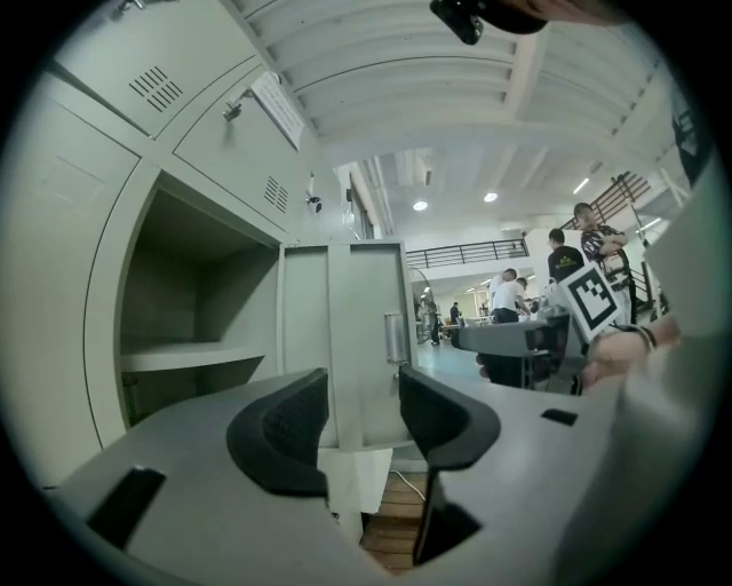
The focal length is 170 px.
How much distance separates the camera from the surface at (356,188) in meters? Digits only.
4.46
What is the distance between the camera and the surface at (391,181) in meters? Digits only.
4.81
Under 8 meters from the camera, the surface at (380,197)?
Yes.
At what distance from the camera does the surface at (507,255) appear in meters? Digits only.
5.51
